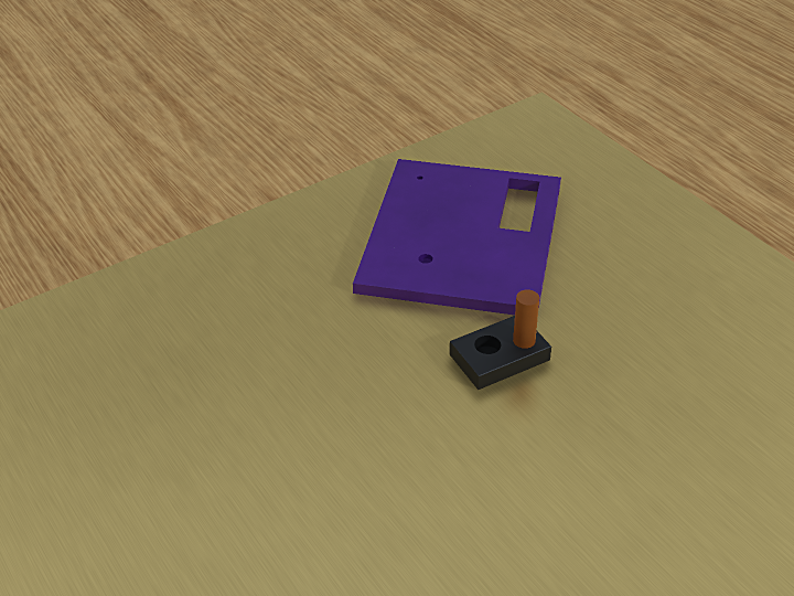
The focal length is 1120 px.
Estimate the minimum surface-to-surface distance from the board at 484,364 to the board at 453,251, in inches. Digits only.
0.5
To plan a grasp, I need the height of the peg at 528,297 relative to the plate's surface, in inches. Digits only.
1.8
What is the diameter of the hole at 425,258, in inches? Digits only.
0.5
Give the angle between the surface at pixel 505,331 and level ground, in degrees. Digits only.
0
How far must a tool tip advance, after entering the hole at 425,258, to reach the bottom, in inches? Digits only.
0.2
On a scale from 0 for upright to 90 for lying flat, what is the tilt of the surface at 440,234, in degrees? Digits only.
90
